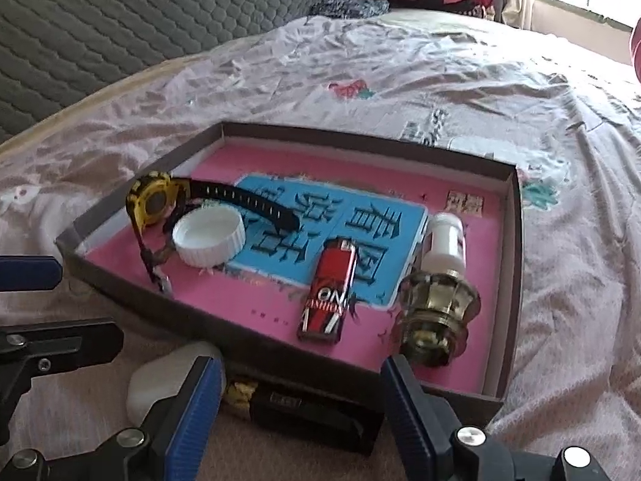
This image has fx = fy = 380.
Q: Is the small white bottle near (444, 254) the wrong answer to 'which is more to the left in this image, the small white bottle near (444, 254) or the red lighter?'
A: yes
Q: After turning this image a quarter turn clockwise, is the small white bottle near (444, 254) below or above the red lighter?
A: below
